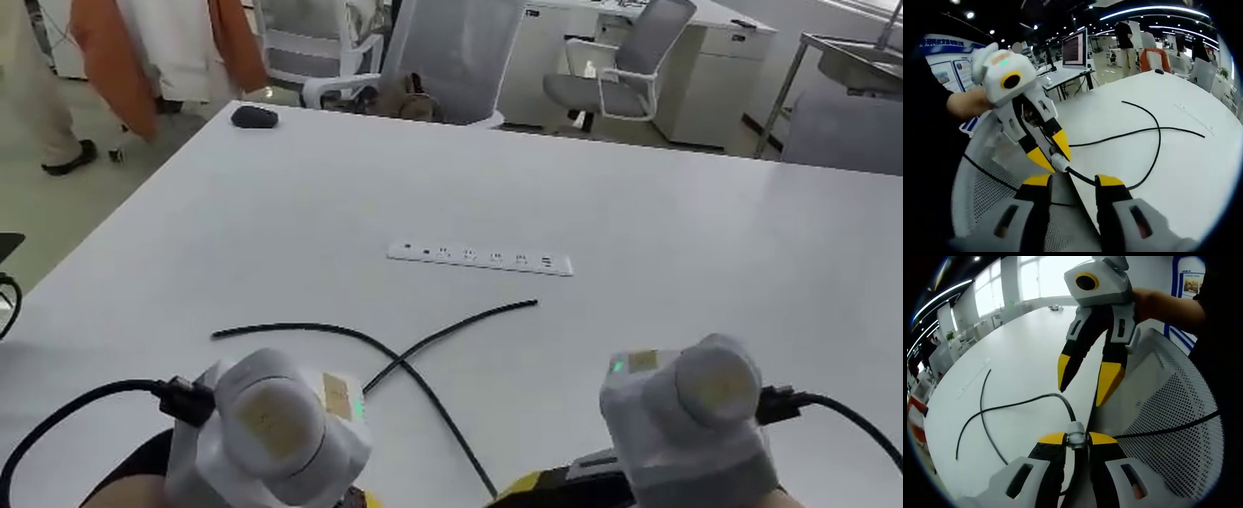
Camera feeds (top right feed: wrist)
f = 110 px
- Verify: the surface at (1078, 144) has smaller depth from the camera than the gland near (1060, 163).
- Nope
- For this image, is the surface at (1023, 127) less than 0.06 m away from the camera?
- Nope
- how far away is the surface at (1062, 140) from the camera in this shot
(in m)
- I'd say 0.160 m.
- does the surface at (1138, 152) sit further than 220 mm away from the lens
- Yep
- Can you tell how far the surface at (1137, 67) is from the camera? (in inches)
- Maybe 83.5 in.
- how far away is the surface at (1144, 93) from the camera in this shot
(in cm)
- I'd say 51.5 cm.
